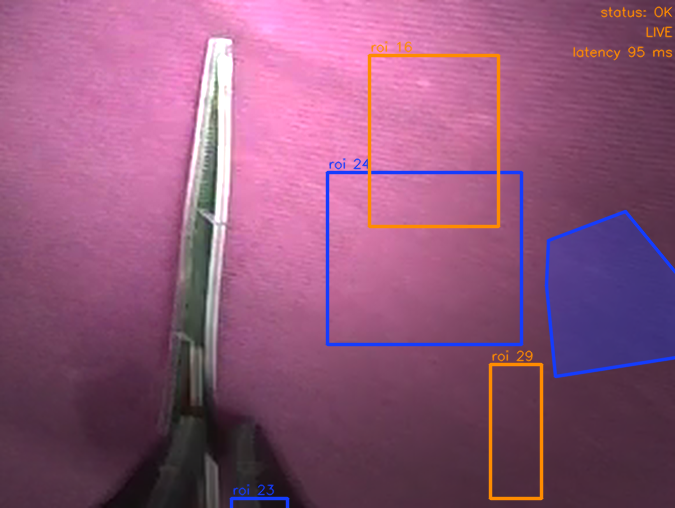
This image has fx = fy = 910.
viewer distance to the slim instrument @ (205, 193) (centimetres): 12.7
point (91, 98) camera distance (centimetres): 12.2
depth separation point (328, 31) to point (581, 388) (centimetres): 2.2
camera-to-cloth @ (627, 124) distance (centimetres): 12.4
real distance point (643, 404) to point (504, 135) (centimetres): 4.9
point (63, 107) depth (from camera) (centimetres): 12.3
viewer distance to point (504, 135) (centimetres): 12.4
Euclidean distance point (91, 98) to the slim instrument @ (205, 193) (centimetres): 2.0
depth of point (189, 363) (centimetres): 13.9
